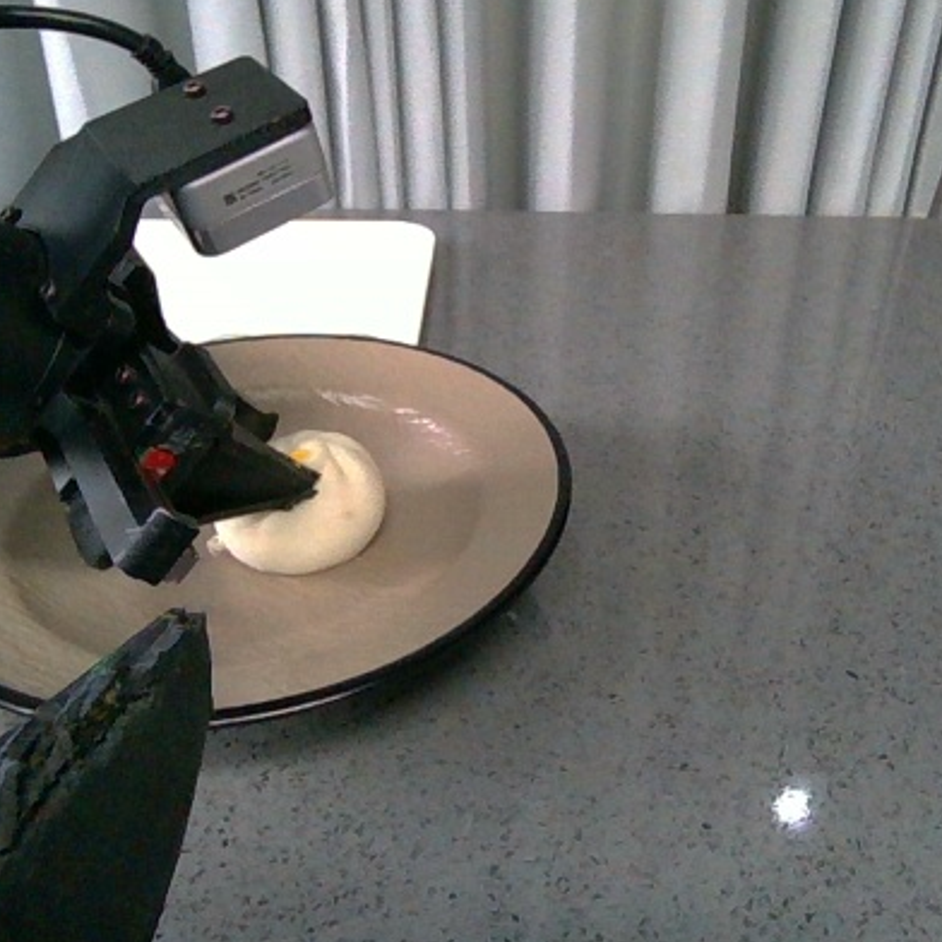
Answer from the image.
Do we move right or left to line up with the plate at (x=6, y=611)?
=> Left!
So how far away from us is the plate at (x=6, y=611) in this picture?
=> About 28.4cm from the camera.
